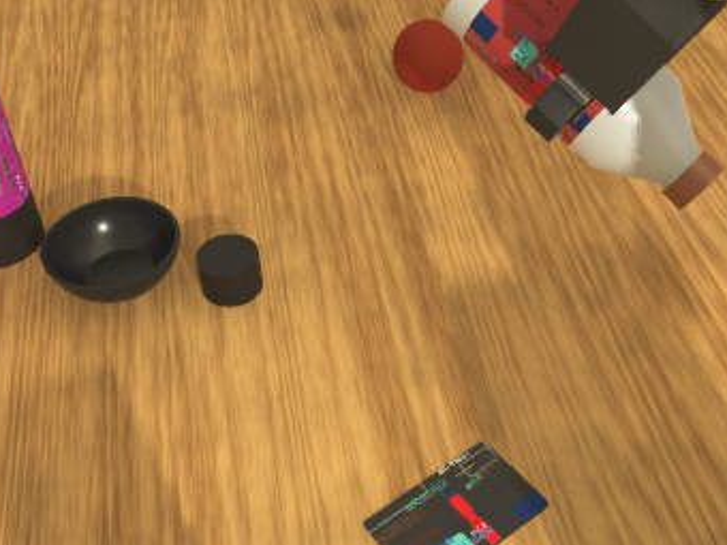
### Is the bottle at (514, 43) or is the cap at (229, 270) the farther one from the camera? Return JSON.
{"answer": "cap"}

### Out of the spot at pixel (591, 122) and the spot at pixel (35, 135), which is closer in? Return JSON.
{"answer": "spot at pixel (591, 122)"}

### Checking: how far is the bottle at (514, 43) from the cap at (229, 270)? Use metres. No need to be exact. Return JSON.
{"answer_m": 0.24}

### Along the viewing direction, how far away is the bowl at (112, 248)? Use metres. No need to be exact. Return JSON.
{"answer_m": 0.69}

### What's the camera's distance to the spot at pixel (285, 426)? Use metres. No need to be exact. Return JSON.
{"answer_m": 0.59}

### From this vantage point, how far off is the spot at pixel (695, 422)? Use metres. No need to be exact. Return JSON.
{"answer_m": 0.58}

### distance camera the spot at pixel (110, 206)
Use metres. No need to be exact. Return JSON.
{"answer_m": 0.69}

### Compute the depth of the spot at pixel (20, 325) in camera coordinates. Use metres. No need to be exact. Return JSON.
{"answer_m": 0.65}

